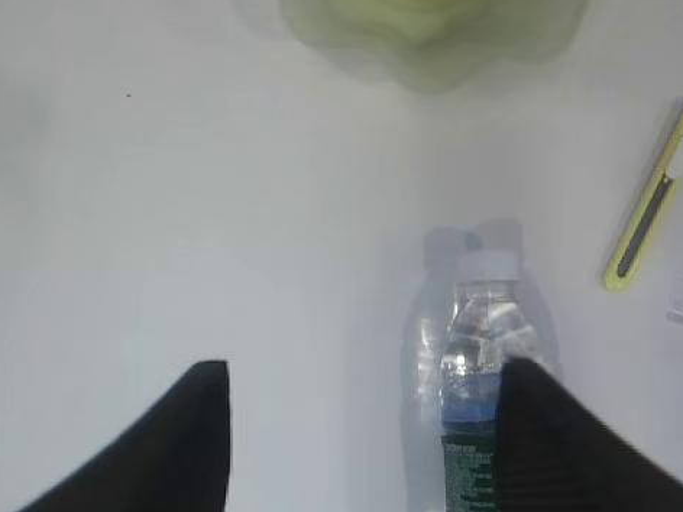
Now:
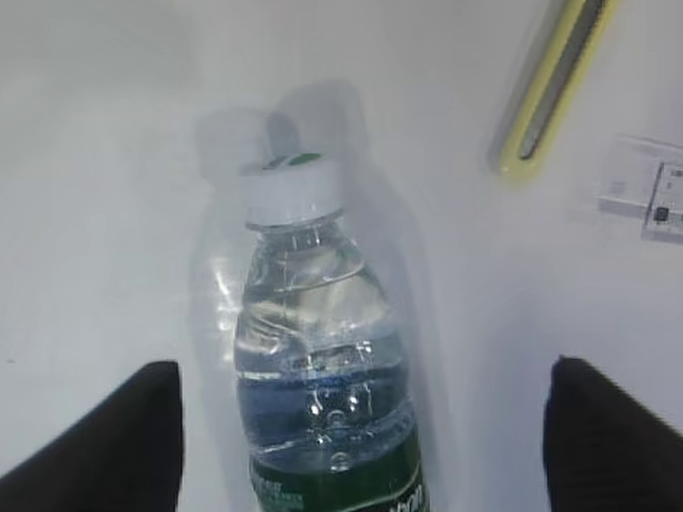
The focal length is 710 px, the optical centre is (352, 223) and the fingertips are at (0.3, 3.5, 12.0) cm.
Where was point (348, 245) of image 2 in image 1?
[518, 304]
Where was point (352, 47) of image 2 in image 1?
[518, 200]
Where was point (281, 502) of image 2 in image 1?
[475, 460]
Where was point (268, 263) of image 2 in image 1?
[470, 307]
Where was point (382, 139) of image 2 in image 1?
[531, 256]
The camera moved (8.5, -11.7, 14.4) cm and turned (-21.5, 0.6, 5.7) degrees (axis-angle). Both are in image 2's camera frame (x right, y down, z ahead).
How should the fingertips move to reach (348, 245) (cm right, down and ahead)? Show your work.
Match in image 1: (518, 304)
Lens distortion: small
Corrected for the turn = (518, 304) rotated by (21.5, -0.6, -5.7) degrees = (509, 16)
Parallax in y = 16 − 245 = -229 px
Pixels from centre = 16 − 223 = -207 px
Depth = (focal length × move down − pixels from centre × move ahead) ÷ parallax = (710 × (-11.7) − (-207) × 14.4) ÷ (-229) = (-8307 − (-2980.8)) ÷ (-229) = -5326.2 ÷ (-229) = 23.3 cm
Right of the camera = (x − centre x) × depth ÷ focal length = (348 − 352) × 23.3 ÷ 710 = -0.1 cm
Down from the camera = (y − centre y) × depth ÷ focal length = (245 − 223) × 23.3 ÷ 710 = 0.7 cm
Offset = (right, down, depth) − fingertips = (-0.1, 0.7, 23.3) − (0.3, 3.5, 12.0) = (-0.4, -2.8, 11.3) cm
Between the fingers? no
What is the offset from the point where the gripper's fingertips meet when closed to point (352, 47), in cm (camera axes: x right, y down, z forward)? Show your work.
Match in image 1: (518, 200)
Lens distortion: small
Corrected for the turn = (518, 200) rotated by (21.5, -0.6, -5.7) degrees = (508, -101)
Parallax in x = 508 − 352 = 156 px
Pixels from centre = 508 − 352 = 156 px
Depth = (focal length × move right − pixels from centre × move ahead) ÷ parallax = (710 × 8.5 − 156 × 14.4) ÷ 156 = (6035 − 2246.4) ÷ 156 = 3788.6 ÷ 156 = 24.3 cm
Right of the camera = (x − centre x) × depth ÷ focal length = (352 − 352) × 24.3 ÷ 710 = 0.0 cm
Down from the camera = (y − centre y) × depth ÷ focal length = (47 − 223) × 24.3 ÷ 710 = -6.0 cm
Offset = (right, down, depth) − fingertips = (0.0, -6.0, 24.3) − (0.3, 3.5, 12.0) = (-0.3, -9.5, 12.3) cm
Between the fingers? no
